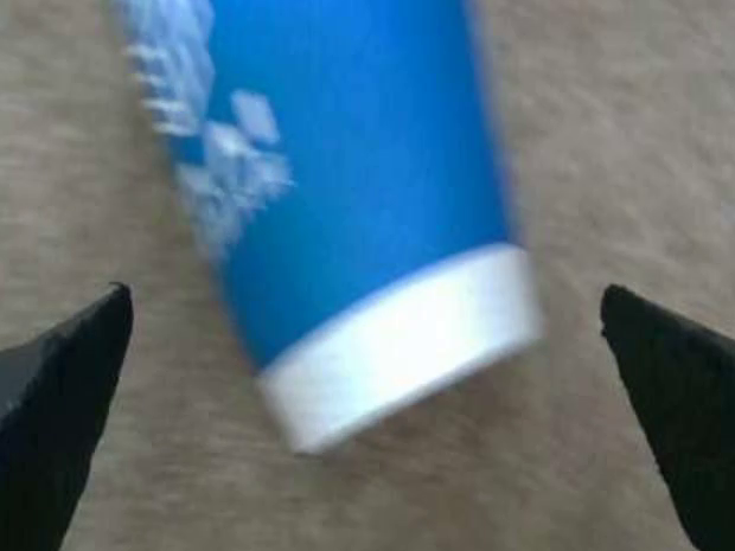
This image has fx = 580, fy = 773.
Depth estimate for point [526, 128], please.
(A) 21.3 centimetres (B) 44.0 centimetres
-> A
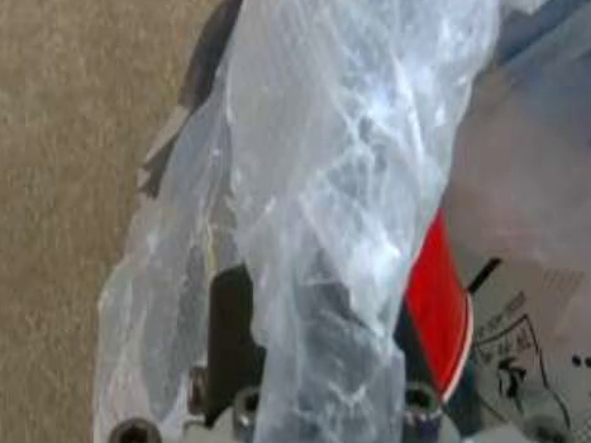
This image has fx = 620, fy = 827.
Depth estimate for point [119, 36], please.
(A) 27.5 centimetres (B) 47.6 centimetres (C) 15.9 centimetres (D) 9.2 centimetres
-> B
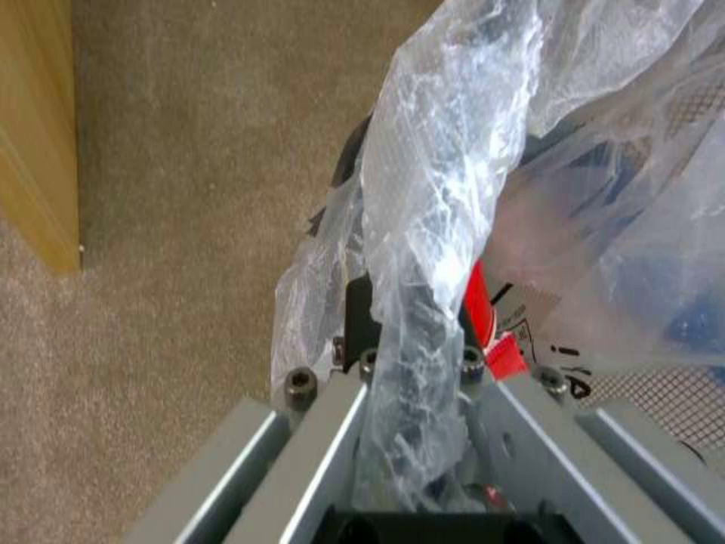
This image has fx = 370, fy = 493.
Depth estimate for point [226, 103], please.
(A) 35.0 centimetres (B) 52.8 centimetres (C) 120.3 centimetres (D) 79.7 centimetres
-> B
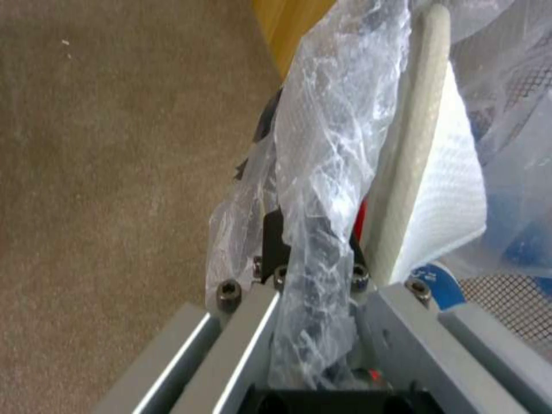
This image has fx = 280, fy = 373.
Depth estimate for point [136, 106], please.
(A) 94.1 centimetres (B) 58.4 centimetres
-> B
